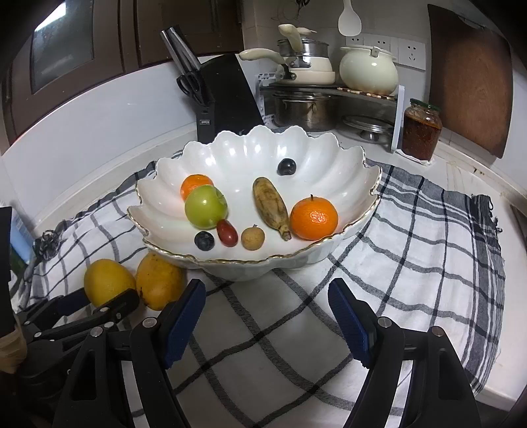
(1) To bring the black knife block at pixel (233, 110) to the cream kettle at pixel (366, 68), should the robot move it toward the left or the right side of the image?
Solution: Right
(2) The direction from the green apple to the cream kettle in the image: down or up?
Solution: Up
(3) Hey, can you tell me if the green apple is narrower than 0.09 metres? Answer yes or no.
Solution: Yes
